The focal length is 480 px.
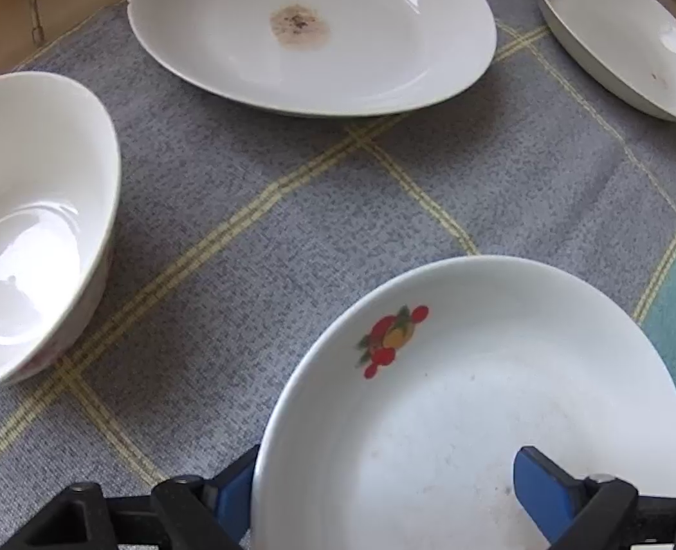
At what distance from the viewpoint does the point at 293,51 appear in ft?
0.725

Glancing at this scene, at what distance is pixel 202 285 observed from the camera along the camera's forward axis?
0.176 metres

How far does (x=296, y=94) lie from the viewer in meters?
0.210

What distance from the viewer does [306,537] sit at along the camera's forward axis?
4.99 inches

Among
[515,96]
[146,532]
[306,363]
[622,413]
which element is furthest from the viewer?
[515,96]

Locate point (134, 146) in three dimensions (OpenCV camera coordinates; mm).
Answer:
(-89, -57, 190)

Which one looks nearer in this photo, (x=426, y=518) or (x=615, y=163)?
(x=426, y=518)

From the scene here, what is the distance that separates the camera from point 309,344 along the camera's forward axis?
17.5 cm

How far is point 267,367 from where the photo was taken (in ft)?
0.557

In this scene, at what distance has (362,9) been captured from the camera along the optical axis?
0.794ft

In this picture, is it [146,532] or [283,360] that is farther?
[283,360]

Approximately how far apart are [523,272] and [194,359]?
0.120 m

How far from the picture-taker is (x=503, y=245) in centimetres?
21.0

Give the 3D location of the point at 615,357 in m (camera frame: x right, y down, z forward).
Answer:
(0.105, 0.029, 0.159)

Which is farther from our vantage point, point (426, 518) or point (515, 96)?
point (515, 96)

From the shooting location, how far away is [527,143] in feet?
0.777

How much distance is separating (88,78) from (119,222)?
3.45 inches

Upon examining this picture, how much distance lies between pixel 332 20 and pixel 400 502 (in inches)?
9.19

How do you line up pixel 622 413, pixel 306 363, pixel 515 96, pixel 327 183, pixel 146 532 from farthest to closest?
pixel 515 96 → pixel 327 183 → pixel 622 413 → pixel 306 363 → pixel 146 532

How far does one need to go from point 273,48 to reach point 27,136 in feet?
0.408

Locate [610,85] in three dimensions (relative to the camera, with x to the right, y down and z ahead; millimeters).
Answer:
(169, -129, 256)

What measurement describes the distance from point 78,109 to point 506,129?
0.204 meters

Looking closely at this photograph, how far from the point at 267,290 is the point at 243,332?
19 millimetres
